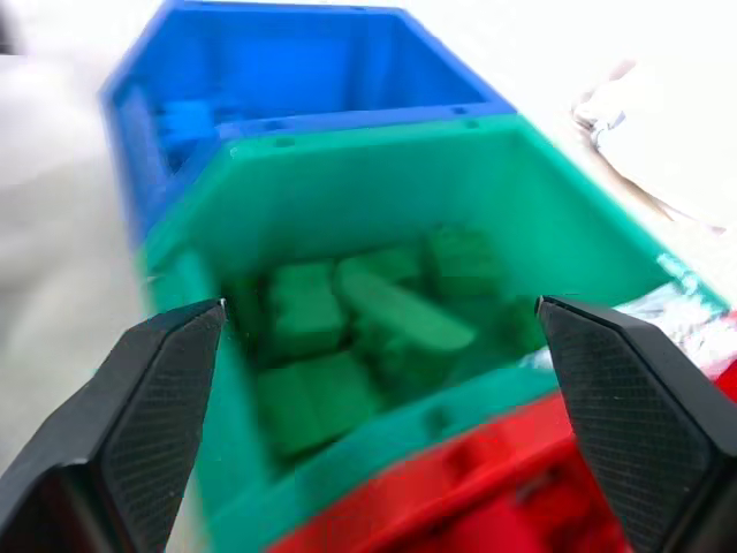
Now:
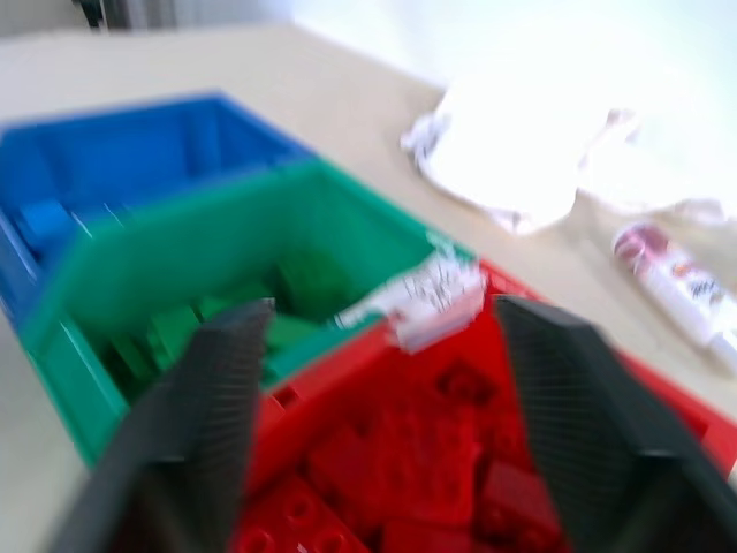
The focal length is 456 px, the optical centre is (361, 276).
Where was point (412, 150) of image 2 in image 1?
[592, 122]
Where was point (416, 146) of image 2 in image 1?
[598, 120]
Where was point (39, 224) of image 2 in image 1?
[181, 126]
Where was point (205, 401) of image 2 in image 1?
on the gripper
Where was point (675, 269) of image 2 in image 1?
out of view
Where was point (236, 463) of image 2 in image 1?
on the gripper
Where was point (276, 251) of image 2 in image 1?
[435, 218]
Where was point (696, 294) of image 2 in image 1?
out of view
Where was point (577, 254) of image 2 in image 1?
out of view
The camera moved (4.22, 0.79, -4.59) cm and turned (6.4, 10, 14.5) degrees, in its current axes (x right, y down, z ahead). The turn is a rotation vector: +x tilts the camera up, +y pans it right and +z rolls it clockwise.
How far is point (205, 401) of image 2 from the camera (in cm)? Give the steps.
Same point in image 1: it moves with the camera, so can't triangulate
Depth ≈ 6.3 cm
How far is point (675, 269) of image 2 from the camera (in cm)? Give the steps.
Same point in image 1: out of view, so can't triangulate
Depth ≈ 35.5 cm
